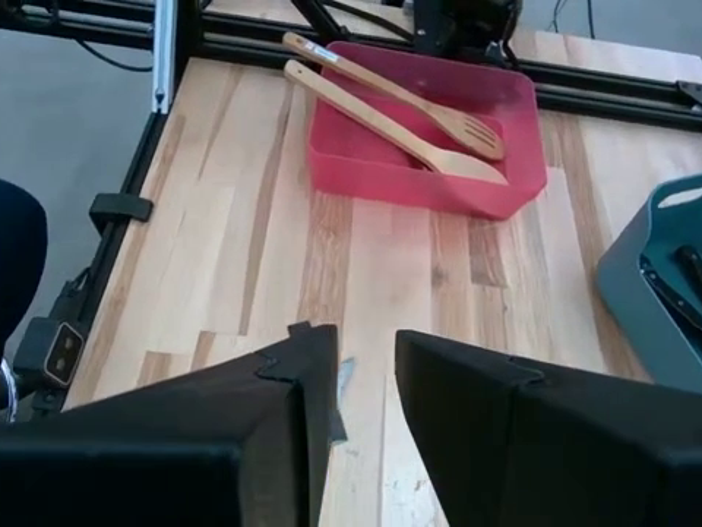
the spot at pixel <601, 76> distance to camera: 690 mm.
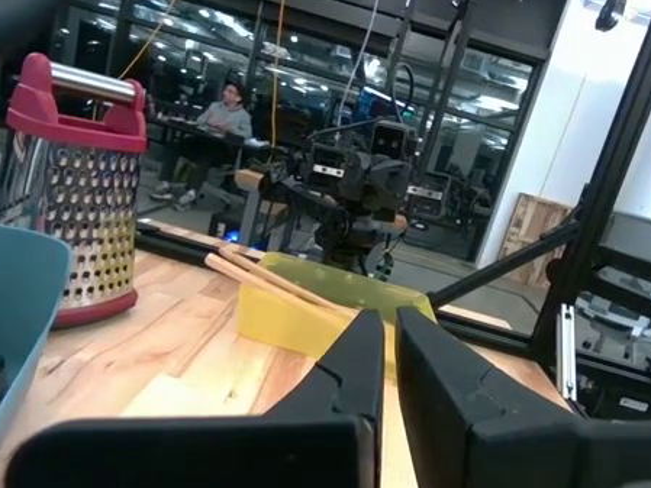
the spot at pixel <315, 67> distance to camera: 4741 mm.
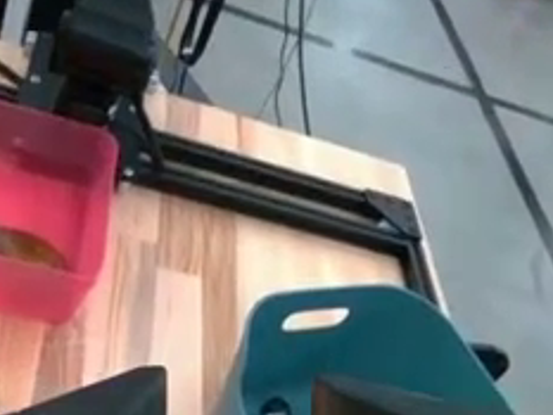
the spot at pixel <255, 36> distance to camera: 3136 mm.
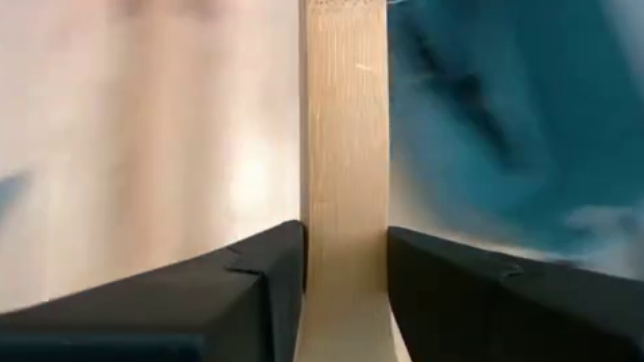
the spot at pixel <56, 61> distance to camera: 294 mm.
